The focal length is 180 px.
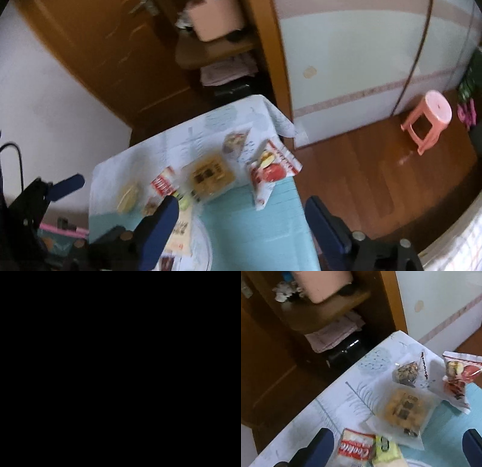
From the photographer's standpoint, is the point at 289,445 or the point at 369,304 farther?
the point at 369,304

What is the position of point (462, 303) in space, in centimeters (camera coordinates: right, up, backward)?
(52.2, 36.6, -78.5)

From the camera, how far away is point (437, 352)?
0.958 m

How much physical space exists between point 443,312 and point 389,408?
65.5cm

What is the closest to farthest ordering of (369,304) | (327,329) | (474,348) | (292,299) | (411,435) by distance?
(411,435)
(369,304)
(292,299)
(327,329)
(474,348)

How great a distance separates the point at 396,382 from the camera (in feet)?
1.222

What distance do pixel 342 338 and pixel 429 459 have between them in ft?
2.222

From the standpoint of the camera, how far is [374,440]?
0.314 meters

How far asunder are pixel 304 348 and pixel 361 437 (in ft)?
3.287

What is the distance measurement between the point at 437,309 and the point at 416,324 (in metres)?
0.129

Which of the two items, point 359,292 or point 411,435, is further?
point 359,292

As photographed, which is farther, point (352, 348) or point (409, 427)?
point (352, 348)

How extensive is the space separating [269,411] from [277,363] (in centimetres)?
46.2

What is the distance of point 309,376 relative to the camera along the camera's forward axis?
1366 millimetres

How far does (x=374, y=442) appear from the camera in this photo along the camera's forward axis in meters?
0.309

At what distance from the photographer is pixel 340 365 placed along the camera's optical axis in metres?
0.919

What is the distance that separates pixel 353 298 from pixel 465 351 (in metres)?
0.913

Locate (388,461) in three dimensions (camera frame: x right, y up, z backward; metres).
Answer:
(0.043, -0.162, -0.276)

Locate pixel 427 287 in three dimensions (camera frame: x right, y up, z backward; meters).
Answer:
(0.234, 0.317, -0.587)

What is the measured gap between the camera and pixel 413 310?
637 millimetres

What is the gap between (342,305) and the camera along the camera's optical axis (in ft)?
1.800

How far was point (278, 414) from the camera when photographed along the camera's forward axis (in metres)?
1.323

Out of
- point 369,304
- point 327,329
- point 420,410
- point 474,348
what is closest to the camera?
point 420,410
